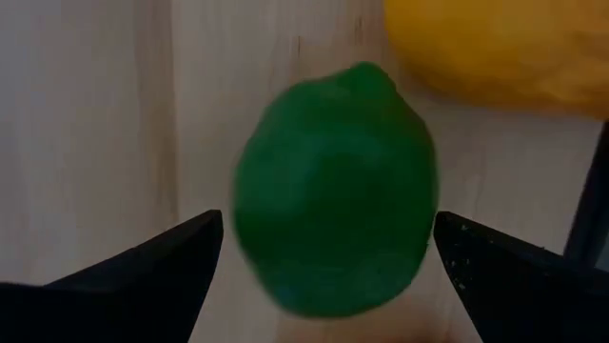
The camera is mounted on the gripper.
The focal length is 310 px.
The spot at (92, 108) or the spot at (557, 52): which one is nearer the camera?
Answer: The spot at (557, 52)
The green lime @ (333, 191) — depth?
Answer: 88 mm
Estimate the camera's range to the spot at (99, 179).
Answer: 131 mm
